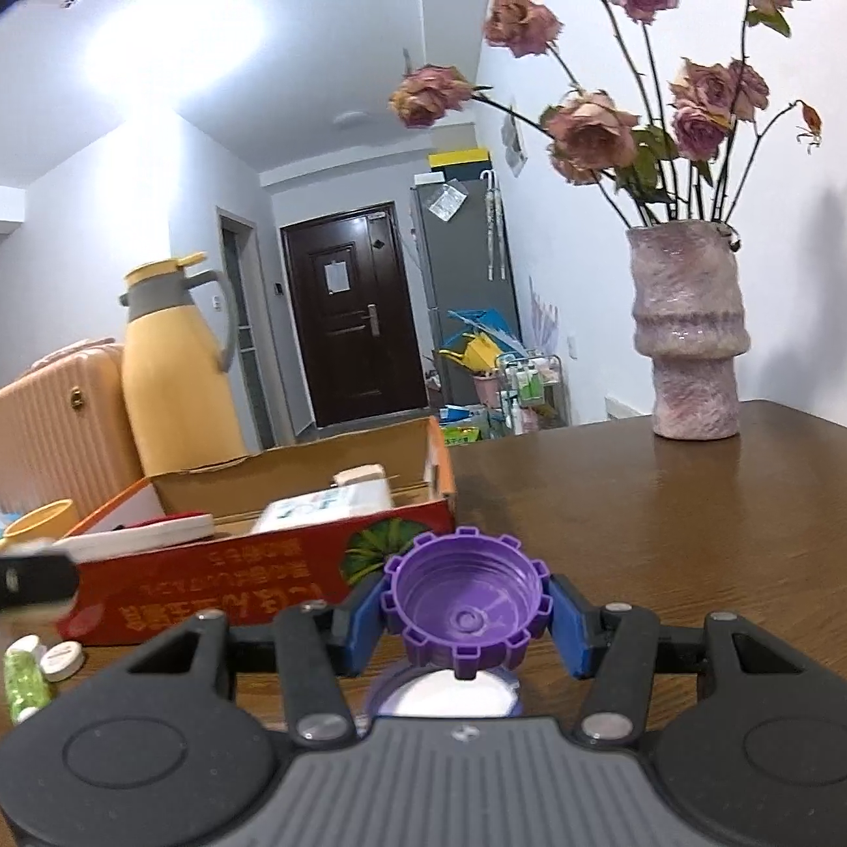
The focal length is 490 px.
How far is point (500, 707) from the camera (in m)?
0.198
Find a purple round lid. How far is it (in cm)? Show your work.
Pixel: (466, 604)
Endpoints: (383, 611), (549, 594)
Apparent span = sqrt((549 - 383)^2 + (611 - 594)^2) = 167 px
Physical span: about 4.4 cm
Distance = focal length * physical span / apparent span = 490 * 4.4 / 167 = 12.9 cm
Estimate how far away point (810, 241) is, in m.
0.456
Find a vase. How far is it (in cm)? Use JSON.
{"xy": [687, 310], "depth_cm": 44.6}
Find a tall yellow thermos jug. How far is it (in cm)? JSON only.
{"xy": [173, 369], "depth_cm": 47.4}
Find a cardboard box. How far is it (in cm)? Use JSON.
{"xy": [130, 598], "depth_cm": 25.8}
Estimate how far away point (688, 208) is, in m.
0.408
